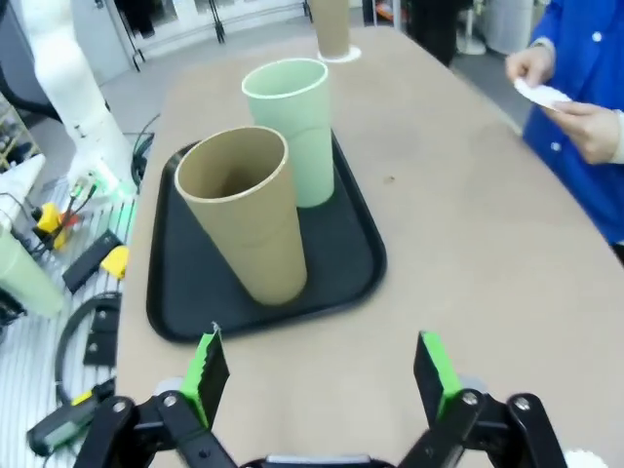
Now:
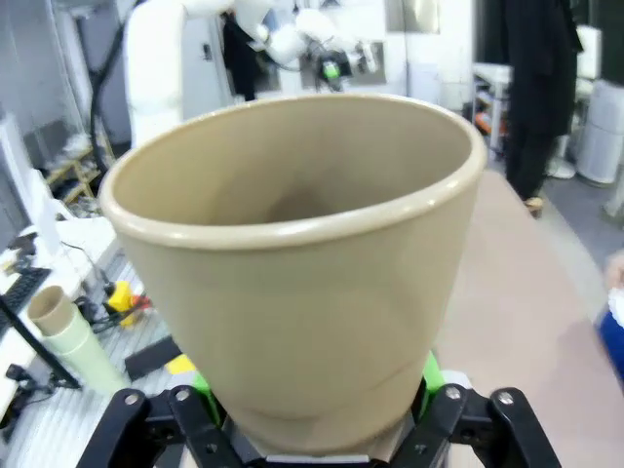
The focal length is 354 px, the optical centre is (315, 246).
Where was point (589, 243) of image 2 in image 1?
[508, 108]
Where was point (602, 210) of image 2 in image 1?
hidden
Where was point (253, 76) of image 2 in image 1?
[148, 12]
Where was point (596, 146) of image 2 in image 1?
[504, 22]
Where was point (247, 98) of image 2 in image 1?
[144, 35]
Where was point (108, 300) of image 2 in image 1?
[37, 224]
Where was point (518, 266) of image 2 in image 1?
[419, 87]
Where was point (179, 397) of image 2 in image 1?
on the gripper
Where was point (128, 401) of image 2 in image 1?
on the gripper
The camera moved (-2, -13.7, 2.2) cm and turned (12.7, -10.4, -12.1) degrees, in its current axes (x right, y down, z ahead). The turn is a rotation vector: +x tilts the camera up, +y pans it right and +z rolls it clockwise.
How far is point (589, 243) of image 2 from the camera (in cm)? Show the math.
Match in image 1: (508, 108)
Lens distortion: too large to triangulate
Depth ≈ 175.9 cm
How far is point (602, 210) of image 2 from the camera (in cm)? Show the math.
Match in image 1: hidden, so can't triangulate
Depth ≈ 200.2 cm
